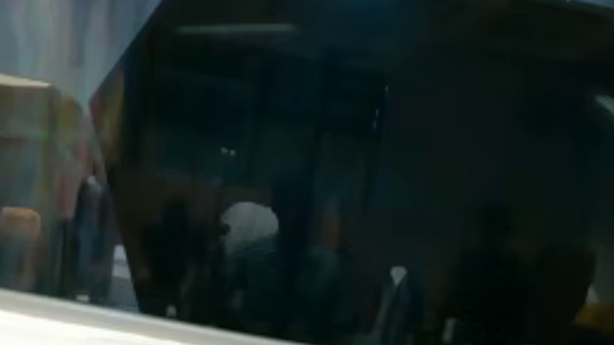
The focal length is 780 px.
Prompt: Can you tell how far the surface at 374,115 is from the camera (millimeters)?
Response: 839 millimeters from the camera.

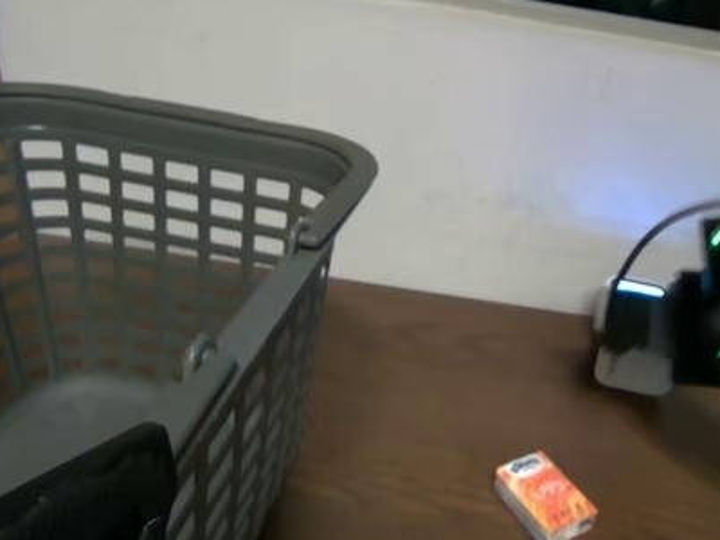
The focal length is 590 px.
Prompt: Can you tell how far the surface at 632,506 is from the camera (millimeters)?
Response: 488 millimeters from the camera.

